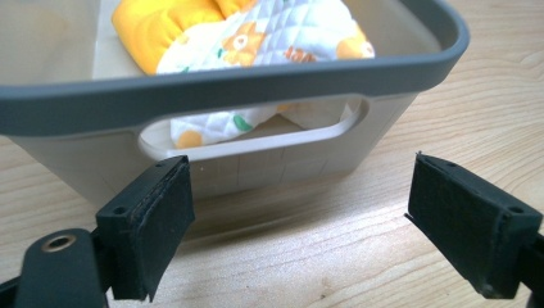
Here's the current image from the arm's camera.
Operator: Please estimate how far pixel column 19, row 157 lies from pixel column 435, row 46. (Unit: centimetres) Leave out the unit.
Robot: 22.3
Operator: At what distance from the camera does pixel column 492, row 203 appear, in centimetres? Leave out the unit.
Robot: 6.4
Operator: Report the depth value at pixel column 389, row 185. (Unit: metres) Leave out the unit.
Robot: 0.172
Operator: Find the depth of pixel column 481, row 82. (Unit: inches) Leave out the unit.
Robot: 9.9
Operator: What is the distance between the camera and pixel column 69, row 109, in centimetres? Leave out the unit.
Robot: 7.2
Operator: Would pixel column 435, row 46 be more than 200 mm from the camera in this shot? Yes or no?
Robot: no
